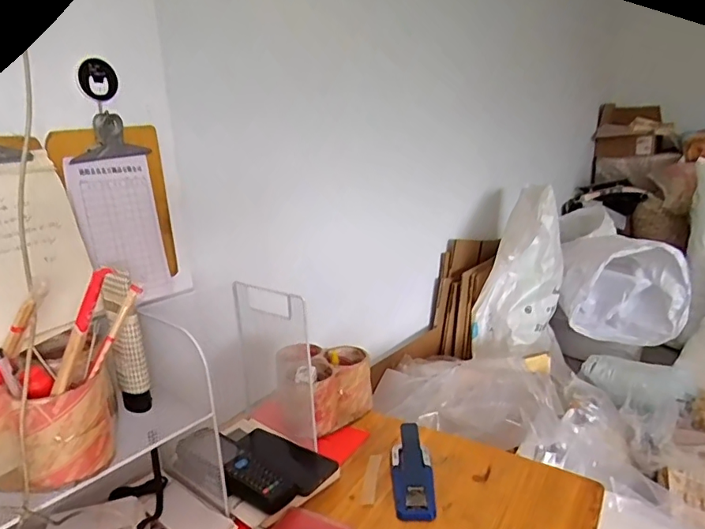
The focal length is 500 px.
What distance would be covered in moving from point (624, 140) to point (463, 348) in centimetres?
139.9

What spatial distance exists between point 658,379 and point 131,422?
1.16 metres

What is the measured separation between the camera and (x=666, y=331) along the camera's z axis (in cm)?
167.4

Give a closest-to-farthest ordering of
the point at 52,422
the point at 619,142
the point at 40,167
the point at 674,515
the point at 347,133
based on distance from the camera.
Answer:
the point at 52,422
the point at 40,167
the point at 674,515
the point at 347,133
the point at 619,142

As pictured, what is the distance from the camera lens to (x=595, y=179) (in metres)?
2.47

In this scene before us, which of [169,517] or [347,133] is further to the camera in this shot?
[347,133]

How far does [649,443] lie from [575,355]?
31.41 inches

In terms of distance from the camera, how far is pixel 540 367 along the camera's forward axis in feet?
4.48

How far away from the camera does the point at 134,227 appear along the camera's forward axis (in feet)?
2.10

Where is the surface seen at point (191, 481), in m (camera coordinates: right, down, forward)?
(-0.208, 0.280, 0.648)

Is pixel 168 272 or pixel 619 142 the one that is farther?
pixel 619 142

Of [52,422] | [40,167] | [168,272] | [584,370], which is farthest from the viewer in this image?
[584,370]

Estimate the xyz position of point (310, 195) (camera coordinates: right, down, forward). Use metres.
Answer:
(-0.161, -0.265, 1.937)

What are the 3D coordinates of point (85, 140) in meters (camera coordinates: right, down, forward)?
(-0.315, -0.147, 0.591)

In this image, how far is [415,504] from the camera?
0.61 metres

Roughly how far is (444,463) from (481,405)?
0.23m

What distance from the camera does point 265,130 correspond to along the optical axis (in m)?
1.78

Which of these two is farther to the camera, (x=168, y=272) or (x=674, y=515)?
(x=674, y=515)

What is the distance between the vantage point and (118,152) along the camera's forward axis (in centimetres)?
61.1

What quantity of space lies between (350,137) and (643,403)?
43.28 inches

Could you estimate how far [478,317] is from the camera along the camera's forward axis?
1640 millimetres

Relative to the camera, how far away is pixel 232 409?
80.6cm

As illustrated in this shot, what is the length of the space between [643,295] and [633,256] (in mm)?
161
